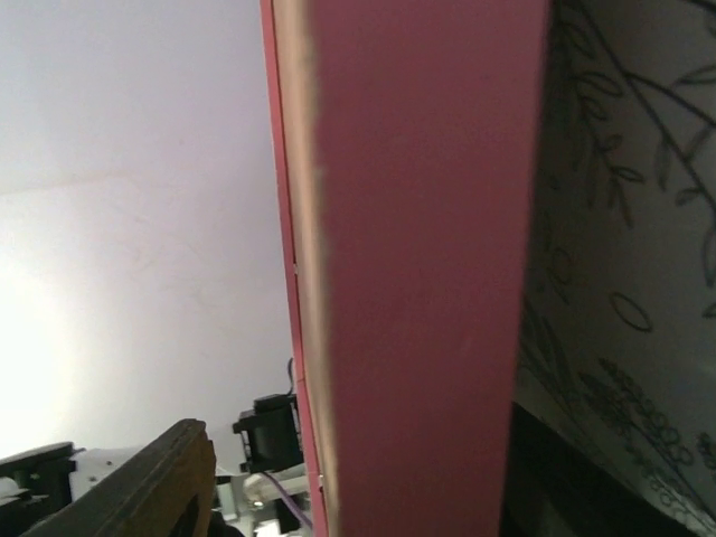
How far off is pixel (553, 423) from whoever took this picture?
9.8 cm
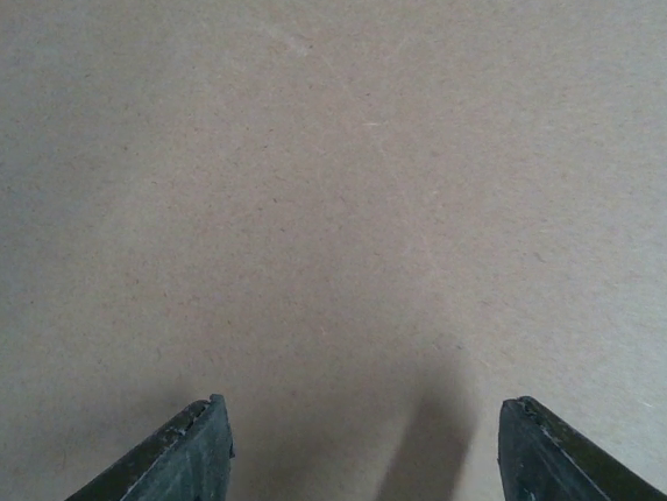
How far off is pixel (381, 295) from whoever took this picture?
11.6 cm
